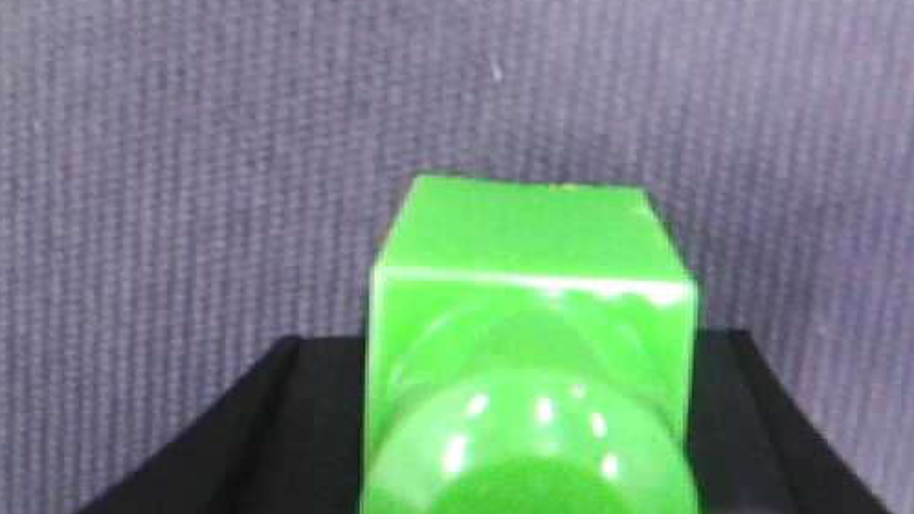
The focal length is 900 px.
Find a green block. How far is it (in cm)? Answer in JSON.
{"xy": [529, 489], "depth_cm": 7.3}
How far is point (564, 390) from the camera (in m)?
0.075
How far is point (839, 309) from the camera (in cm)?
12.2
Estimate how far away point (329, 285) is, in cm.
12.8
